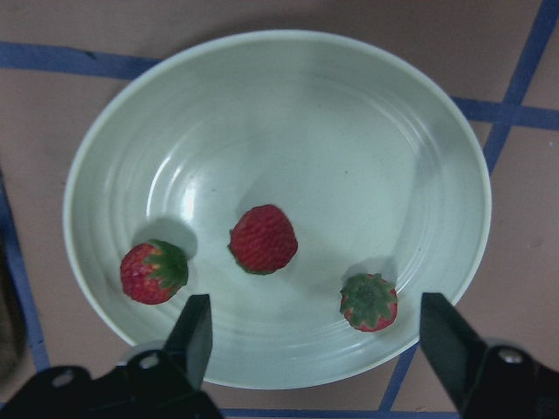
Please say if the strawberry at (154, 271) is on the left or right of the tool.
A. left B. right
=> A
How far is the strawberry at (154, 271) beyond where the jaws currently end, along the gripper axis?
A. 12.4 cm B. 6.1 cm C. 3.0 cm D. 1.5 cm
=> C
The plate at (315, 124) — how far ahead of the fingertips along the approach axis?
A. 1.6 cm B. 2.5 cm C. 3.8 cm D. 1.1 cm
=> C
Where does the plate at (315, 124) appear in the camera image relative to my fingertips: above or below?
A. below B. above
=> B
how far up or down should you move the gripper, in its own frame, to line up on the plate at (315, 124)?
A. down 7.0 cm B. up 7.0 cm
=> B
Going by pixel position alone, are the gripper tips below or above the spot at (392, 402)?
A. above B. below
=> A
